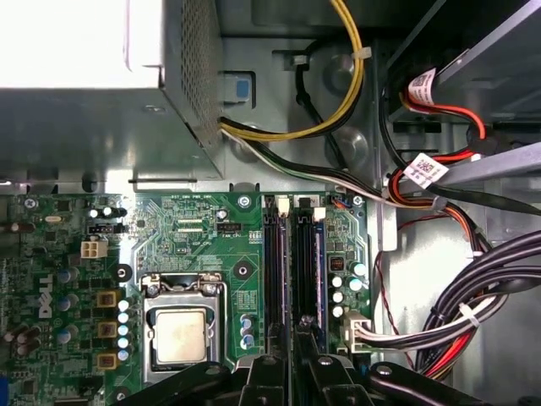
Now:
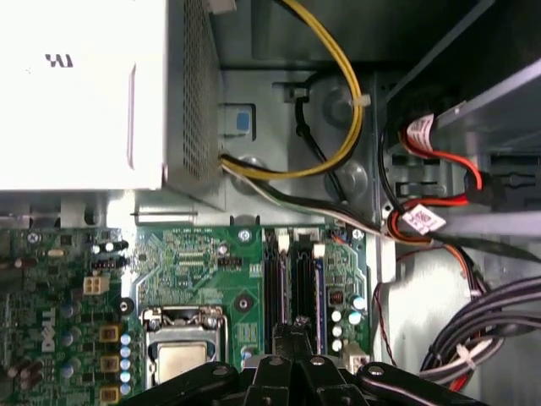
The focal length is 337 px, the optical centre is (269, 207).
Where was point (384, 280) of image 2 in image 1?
[385, 249]
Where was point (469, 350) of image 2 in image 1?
[472, 308]
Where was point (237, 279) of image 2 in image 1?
[237, 245]
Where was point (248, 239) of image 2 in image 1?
[247, 205]
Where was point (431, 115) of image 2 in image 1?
[433, 70]
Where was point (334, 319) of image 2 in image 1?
[335, 284]
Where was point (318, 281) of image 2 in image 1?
[318, 244]
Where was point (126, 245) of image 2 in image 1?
[124, 212]
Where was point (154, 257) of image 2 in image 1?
[152, 223]
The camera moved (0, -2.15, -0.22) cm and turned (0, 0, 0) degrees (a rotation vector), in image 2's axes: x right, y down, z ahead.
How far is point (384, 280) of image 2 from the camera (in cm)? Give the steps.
In image 1: (385, 249)
Lens distortion: small
With the camera's turn undone = (385, 249) rotated by (0, 0, 0) degrees = (385, 249)
Parallax in y = 249 - 280 = -31 px
Pixels from centre = 249 - 207 = 42 px
Depth = (focal length · move down - pixels from centre · move ahead) / parallax = (337 · (-2.15) - 42 · (-0.22)) / (-31) = (-724.55 - (-9.24)) / (-31) = -715.31 / (-31) = 23.1 cm
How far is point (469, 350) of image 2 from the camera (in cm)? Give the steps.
In image 1: (472, 308)
Lens distortion: small
With the camera's turn undone = (472, 308) rotated by (0, 0, 0) degrees = (472, 308)
Parallax in y = 308 - 350 = -42 px
Pixels from centre = 308 - 207 = 101 px
Depth = (focal length · move down - pixels from centre · move ahead) / parallax = (337 · (-2.15) - 101 · (-0.22)) / (-42) = (-724.55 - (-22.22)) / (-42) = -702.33 / (-42) = 16.7 cm
